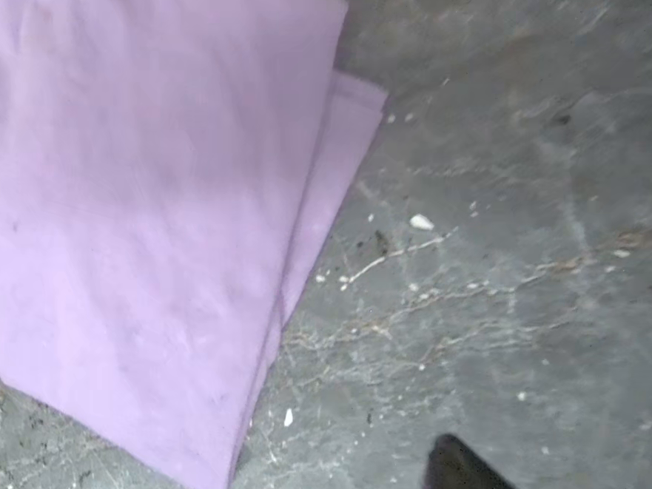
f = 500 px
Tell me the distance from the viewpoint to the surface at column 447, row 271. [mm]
240
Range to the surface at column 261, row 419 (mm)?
242
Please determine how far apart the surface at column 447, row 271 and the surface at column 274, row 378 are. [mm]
90
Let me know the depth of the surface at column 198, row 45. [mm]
244
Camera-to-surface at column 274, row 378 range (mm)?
242
